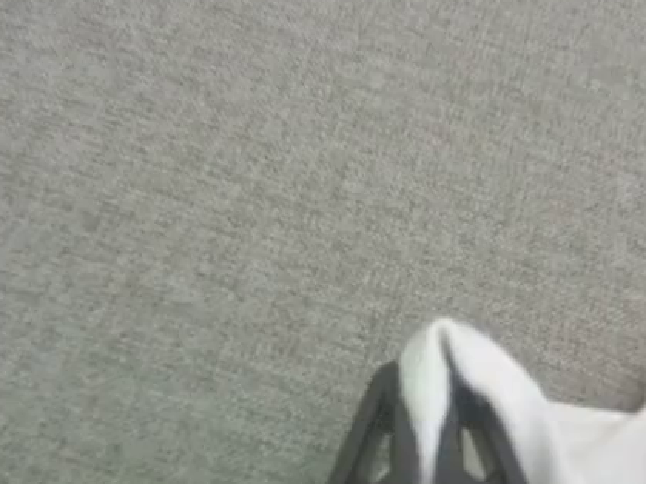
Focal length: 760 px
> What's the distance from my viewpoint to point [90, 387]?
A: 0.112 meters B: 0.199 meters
A
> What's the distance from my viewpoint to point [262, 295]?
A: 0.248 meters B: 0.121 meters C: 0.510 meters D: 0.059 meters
B
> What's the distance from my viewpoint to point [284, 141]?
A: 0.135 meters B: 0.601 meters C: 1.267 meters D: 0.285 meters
A
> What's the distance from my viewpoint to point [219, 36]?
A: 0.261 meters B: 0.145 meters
B
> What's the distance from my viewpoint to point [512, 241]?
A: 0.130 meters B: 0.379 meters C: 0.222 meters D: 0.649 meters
A
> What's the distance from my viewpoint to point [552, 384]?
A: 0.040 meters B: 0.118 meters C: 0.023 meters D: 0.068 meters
B
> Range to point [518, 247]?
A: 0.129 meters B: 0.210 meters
A
